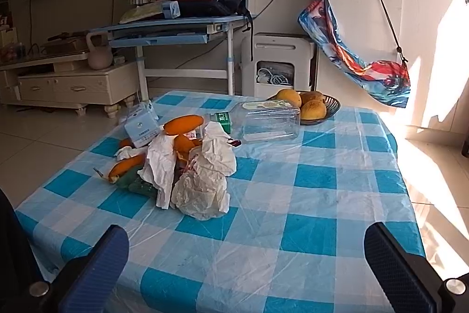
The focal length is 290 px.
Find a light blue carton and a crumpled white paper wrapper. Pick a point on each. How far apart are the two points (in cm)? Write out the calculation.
Light blue carton: pixel (142, 126), depth: about 39.6 cm
Crumpled white paper wrapper: pixel (204, 179), depth: about 28.6 cm
Gap in the image plane: about 12.4 cm
Depth gap = 39.6 - 28.6 = 11.0 cm
Total distance = sqrt(gap in the image plane^2 + depth gap^2) = sqrt(12.4^2 + 11.0^2) = 16.6 cm
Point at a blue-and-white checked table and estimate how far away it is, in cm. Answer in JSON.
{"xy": [292, 208], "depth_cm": 31.8}
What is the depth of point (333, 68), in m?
1.33
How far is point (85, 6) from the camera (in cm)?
176.4
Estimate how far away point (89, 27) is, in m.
1.84
